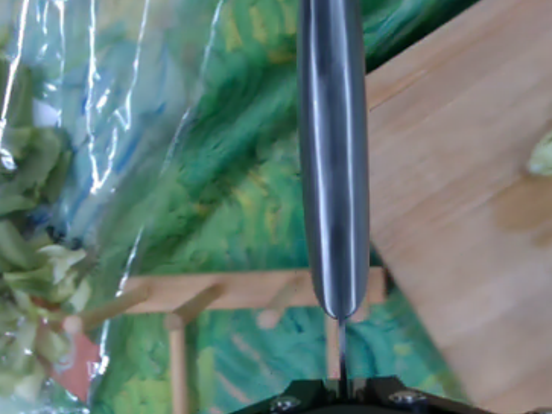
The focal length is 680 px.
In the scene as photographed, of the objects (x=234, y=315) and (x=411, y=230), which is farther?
(x=234, y=315)

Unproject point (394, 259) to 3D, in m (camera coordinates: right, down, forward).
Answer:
(0.068, 0.030, 0.389)

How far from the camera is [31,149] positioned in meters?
0.422

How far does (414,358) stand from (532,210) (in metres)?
0.113

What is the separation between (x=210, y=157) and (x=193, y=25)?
0.081 metres

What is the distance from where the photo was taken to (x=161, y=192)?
1.329 ft

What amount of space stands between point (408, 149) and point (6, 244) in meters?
0.238

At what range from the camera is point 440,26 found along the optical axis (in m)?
0.379

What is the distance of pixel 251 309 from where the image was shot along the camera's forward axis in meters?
0.418

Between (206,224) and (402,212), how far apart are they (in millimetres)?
118

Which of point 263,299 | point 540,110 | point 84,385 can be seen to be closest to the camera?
point 540,110

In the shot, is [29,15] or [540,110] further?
[29,15]

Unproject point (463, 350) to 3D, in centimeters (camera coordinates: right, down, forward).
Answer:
(10.8, 8.3, 38.8)

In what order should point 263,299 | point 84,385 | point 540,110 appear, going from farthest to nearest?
point 84,385
point 263,299
point 540,110

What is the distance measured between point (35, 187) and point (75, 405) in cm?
13.7

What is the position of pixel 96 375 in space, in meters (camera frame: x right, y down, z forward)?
(-0.110, 0.104, 0.439)

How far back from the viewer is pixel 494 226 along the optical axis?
379 mm

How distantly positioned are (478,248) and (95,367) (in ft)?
0.800

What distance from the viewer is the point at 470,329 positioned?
0.387 m

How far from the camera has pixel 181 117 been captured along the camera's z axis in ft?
1.356

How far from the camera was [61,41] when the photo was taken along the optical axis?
1.384 ft

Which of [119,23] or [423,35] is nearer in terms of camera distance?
[423,35]

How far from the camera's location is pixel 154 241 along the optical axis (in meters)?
0.417
